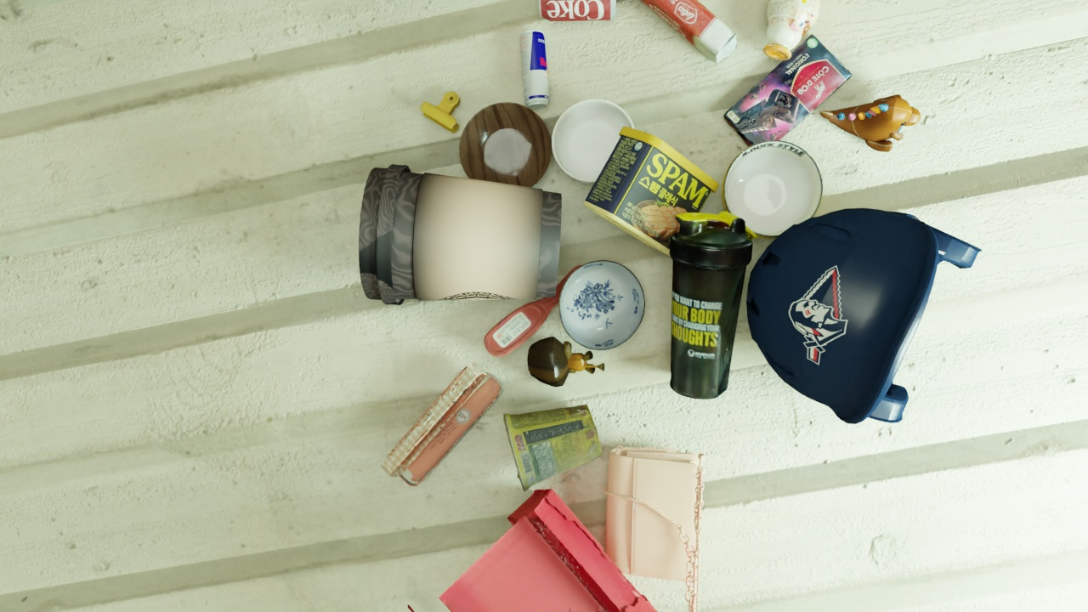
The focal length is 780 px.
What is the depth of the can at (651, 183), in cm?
94.5
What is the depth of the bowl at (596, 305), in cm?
98.5
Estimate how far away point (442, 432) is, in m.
0.982
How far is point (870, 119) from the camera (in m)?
0.904
